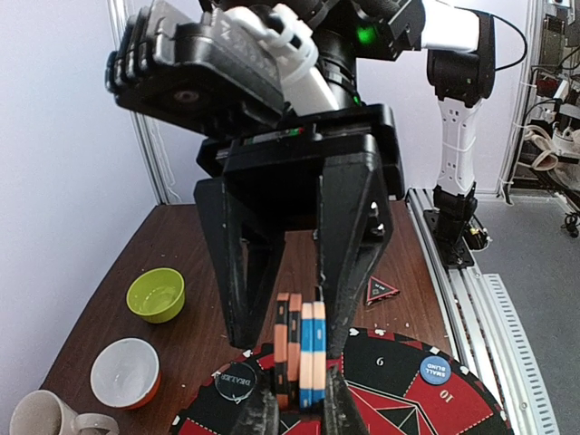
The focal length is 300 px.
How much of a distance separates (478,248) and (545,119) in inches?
34.36

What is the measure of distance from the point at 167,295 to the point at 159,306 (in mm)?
28

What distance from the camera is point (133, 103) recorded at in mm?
74

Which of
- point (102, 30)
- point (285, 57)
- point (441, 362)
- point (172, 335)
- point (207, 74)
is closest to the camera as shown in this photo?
point (207, 74)

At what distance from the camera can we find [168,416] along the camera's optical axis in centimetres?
35.3

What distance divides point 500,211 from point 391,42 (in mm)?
707

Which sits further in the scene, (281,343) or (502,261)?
(502,261)

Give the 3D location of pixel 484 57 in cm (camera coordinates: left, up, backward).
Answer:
(-24.2, 22.0, -30.6)

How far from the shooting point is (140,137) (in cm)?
74.9

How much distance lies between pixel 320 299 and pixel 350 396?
0.138 ft

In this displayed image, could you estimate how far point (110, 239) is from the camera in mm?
632

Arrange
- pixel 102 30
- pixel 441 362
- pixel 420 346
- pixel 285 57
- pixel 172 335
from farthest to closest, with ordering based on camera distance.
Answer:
pixel 102 30 → pixel 172 335 → pixel 420 346 → pixel 441 362 → pixel 285 57

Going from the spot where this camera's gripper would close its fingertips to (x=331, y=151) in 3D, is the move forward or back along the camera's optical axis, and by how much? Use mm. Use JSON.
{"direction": "forward", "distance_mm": 23}

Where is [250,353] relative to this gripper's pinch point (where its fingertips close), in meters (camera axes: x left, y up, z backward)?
(0.076, -0.144, -0.346)

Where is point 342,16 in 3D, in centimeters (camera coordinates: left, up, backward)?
(-2.9, 14.1, -17.1)

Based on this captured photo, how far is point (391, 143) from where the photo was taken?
4.91 inches

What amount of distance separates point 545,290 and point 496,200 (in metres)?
0.339

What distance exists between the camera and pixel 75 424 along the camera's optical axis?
22.6 centimetres

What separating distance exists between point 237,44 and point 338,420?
0.098 meters

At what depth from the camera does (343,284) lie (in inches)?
4.39

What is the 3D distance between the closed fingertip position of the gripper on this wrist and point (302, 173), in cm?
8.4

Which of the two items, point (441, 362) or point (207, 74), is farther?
point (441, 362)

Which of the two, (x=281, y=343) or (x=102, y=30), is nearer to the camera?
(x=281, y=343)

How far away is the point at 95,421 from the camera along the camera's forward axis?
0.236 meters

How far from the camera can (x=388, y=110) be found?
0.118 m

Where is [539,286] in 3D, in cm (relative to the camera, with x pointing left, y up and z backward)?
(-48.6, -12.2, -47.6)

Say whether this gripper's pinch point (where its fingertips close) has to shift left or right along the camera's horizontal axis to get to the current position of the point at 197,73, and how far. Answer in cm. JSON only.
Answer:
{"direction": "left", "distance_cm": 2.6}
